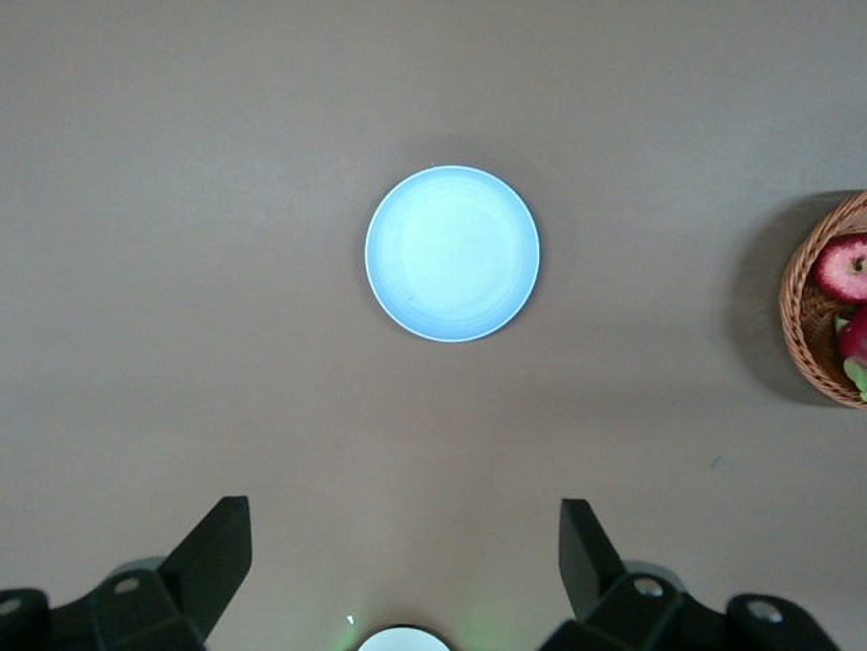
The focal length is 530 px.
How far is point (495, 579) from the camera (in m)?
0.69
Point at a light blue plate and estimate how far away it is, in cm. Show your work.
Location: (453, 238)
Edges: (452, 166), (452, 341)
Size in pixels = 341 - 166 = 175 px
Actual size ≈ 19.9 cm
Depth = focal length × actual size / size in pixels = 530 × 19.9 / 175 = 60.3 cm
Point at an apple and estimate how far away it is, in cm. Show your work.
Location: (841, 263)
Edges: (840, 236), (840, 300)
Size in pixels = 300 - 236 = 64 px
Actual size ≈ 6.5 cm
Depth = focal length × actual size / size in pixels = 530 × 6.5 / 64 = 53.8 cm
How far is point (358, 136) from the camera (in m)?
0.61
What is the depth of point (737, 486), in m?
0.65
